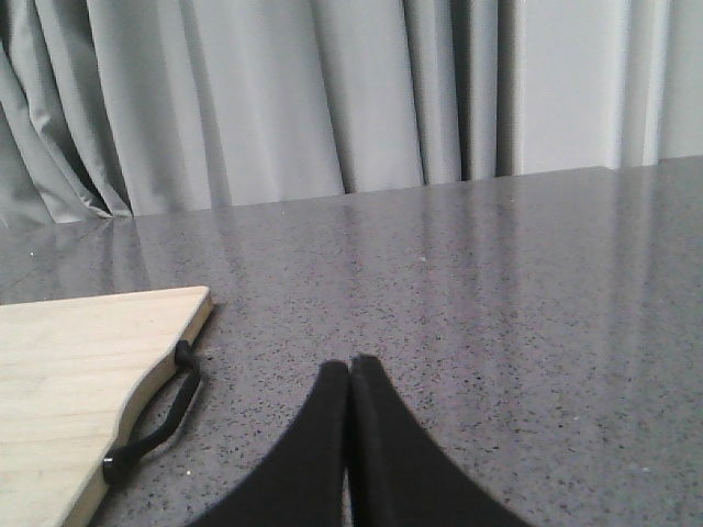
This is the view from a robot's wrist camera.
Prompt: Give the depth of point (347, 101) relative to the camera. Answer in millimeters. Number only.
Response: 707

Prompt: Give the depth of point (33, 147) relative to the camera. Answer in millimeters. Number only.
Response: 699

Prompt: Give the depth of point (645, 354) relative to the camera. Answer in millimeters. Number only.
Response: 301

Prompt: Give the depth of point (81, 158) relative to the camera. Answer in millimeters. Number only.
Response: 704

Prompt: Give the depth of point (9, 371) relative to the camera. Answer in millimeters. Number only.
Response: 324

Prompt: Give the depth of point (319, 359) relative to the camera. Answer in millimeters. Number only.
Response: 332

